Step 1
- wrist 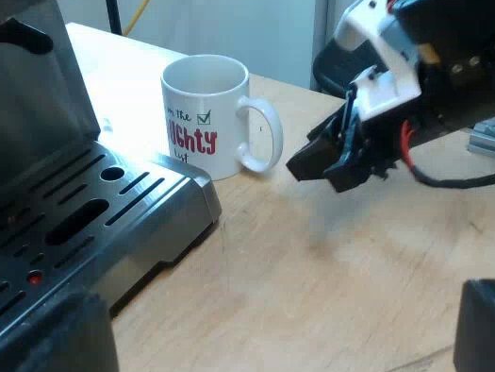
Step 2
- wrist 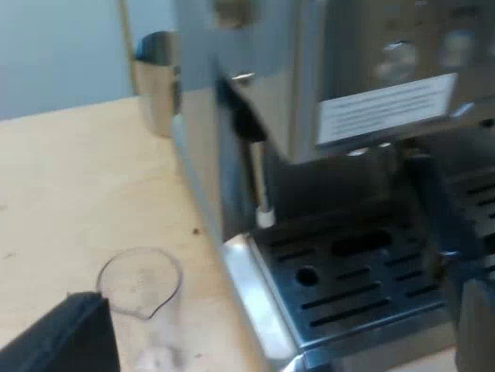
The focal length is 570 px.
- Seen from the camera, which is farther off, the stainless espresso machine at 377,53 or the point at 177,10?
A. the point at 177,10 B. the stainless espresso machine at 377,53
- A.
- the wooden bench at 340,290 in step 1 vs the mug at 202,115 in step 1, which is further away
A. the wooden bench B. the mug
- B.
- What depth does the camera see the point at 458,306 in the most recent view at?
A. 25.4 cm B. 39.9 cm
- A.
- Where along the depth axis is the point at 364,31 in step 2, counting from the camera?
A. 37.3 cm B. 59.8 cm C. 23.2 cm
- C.
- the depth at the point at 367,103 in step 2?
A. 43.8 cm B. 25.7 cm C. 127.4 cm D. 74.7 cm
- B.
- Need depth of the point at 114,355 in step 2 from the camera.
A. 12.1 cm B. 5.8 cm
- A.
